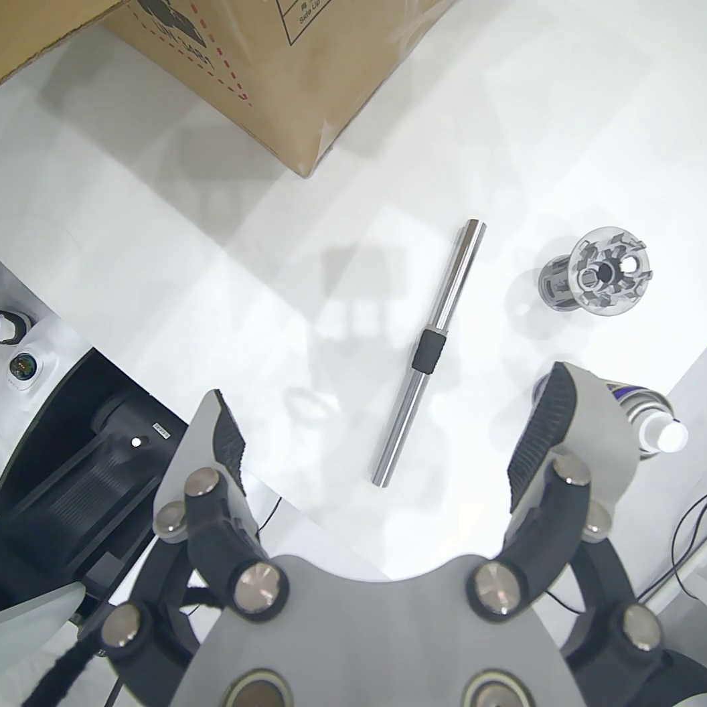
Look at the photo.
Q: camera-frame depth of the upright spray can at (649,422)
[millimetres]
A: About 168 mm from the camera.
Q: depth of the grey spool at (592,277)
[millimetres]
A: About 210 mm from the camera.
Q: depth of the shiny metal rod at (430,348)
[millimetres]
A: About 250 mm from the camera.
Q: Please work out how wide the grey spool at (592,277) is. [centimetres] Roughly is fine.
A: Something like 8 cm.
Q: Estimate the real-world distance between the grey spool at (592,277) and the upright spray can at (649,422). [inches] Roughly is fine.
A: That's roughly 4 in.
